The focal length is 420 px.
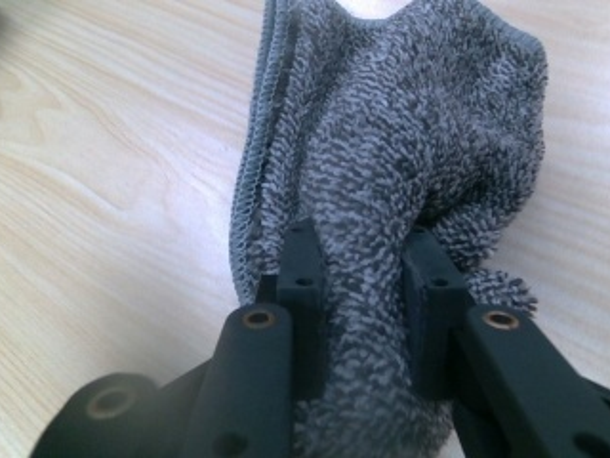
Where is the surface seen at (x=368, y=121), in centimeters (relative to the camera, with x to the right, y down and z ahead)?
(1.5, -2.5, 9.4)

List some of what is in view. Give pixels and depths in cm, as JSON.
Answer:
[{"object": "grey terry cloth", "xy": [401, 123], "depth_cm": 9.3}]

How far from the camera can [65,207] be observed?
0.638 feet

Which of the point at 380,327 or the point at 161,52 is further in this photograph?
the point at 161,52

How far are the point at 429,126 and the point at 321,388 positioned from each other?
0.062m

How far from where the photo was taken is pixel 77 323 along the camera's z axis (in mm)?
166

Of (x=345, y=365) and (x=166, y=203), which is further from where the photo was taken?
(x=166, y=203)

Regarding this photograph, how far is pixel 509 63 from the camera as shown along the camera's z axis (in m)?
0.120

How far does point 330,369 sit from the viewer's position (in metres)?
0.078

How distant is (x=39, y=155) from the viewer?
214 millimetres

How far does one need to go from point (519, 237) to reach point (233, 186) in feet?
0.386

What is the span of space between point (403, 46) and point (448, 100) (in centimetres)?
1.8

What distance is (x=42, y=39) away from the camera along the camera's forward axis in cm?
26.2

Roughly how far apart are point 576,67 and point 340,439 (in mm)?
193

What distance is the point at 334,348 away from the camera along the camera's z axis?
3.11 inches

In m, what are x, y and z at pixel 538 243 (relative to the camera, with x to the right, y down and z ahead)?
(0.085, 0.005, 0.148)

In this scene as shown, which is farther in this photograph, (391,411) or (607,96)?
(607,96)

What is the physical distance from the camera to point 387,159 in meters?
0.091
